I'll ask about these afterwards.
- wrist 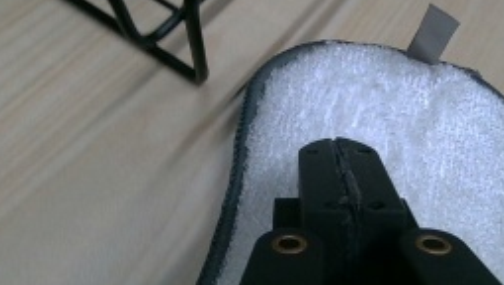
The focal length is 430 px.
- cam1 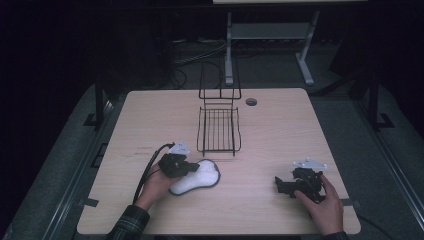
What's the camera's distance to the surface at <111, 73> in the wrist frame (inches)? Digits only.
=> 5.9
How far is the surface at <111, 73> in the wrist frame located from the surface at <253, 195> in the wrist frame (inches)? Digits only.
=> 2.8
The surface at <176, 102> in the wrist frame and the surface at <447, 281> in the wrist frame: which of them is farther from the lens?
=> surface at <176, 102> in the wrist frame
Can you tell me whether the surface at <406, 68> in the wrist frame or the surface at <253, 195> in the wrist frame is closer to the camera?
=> surface at <253, 195> in the wrist frame
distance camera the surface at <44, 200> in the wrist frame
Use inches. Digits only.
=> 5.1
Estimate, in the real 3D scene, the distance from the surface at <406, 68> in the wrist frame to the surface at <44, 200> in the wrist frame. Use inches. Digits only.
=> 4.7
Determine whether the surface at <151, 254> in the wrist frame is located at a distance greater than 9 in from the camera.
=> no
